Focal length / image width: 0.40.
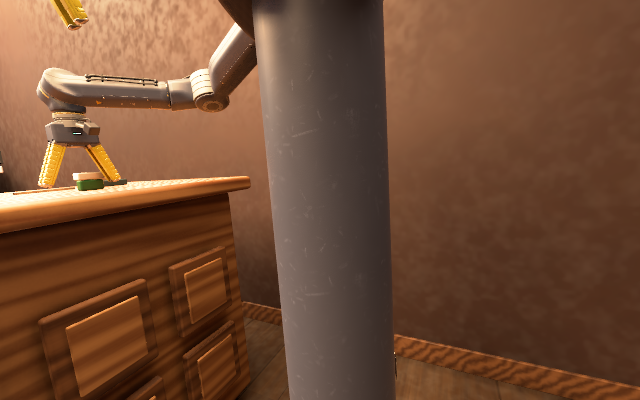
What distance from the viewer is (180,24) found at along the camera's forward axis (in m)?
1.459

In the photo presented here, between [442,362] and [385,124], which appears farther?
[442,362]

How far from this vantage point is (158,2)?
1.504 meters

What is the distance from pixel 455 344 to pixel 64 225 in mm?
1326

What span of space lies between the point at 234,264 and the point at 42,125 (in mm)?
2634

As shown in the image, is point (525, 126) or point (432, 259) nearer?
point (525, 126)

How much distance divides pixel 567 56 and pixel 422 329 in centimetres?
108.6

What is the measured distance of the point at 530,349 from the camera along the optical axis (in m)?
0.974

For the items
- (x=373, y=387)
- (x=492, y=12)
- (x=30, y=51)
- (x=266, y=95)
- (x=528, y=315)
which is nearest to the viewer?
(x=266, y=95)

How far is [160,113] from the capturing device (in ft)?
5.391

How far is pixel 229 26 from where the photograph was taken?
1322mm

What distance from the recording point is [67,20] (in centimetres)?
44.7

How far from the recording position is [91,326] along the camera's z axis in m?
0.573

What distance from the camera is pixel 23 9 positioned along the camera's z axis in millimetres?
2162

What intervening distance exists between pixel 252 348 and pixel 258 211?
679 mm

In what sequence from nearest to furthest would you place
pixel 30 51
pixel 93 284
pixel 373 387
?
pixel 373 387 → pixel 93 284 → pixel 30 51

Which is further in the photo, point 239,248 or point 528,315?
point 239,248

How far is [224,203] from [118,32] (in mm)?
1595

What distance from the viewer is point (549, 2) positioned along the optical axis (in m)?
0.806

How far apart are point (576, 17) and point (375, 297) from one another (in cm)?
106.6

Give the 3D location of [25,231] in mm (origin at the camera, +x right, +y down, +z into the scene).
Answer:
(-573, 61, 519)

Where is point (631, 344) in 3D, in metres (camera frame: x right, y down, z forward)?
(0.990, 0.459, 0.849)

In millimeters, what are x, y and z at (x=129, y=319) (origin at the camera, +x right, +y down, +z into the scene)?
(-457, 286, 640)
